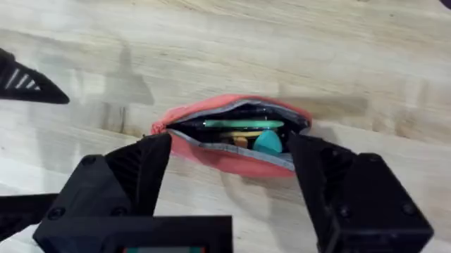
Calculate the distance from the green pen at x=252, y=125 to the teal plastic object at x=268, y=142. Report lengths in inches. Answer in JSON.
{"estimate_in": 1.3}
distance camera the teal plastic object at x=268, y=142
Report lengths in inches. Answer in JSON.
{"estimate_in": 14.8}
